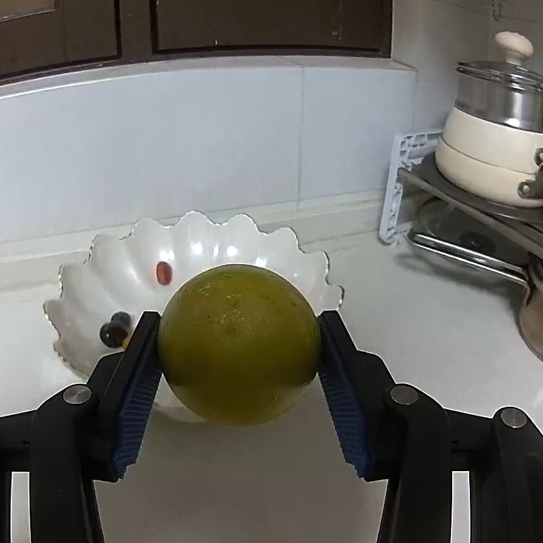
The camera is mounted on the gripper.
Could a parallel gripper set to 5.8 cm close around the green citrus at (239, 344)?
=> Yes.
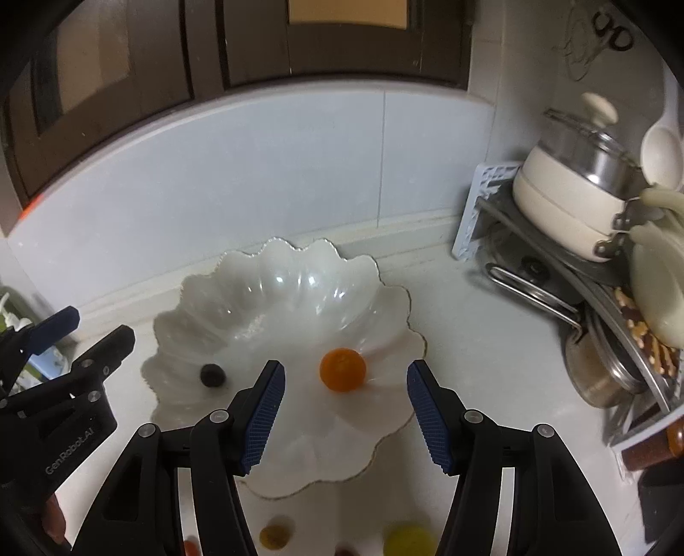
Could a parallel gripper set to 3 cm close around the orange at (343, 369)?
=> No.
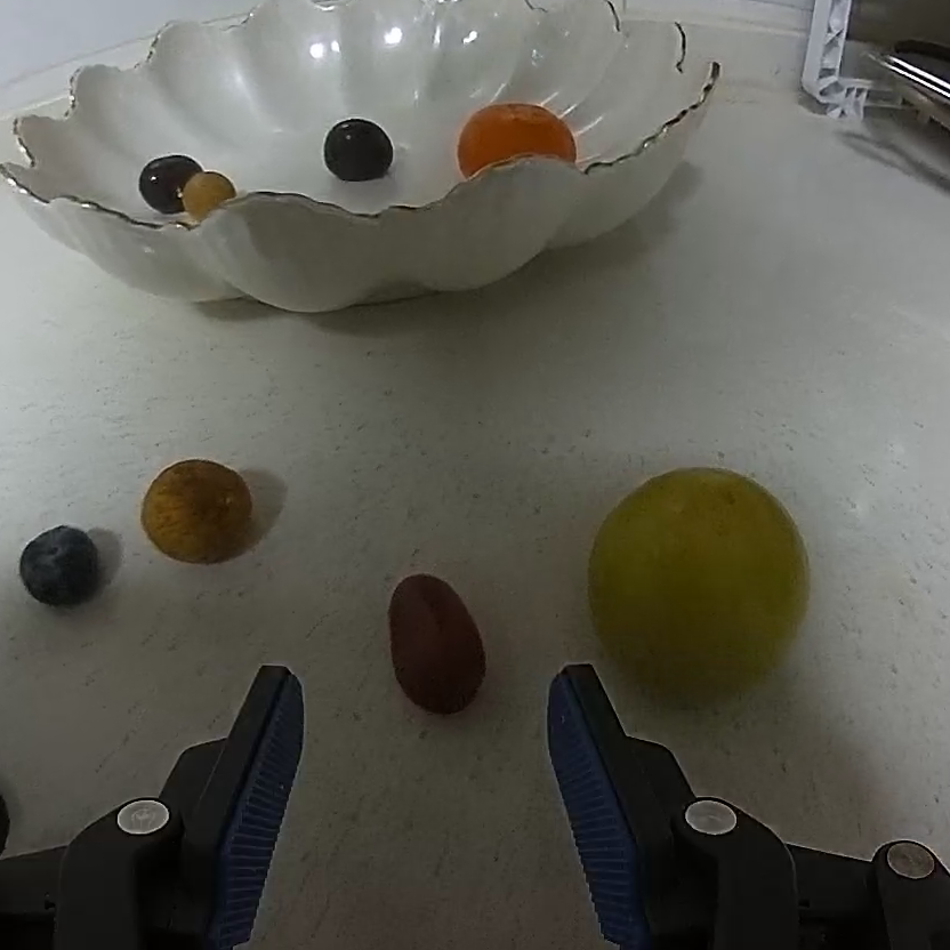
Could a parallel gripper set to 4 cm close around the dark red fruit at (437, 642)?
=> Yes.
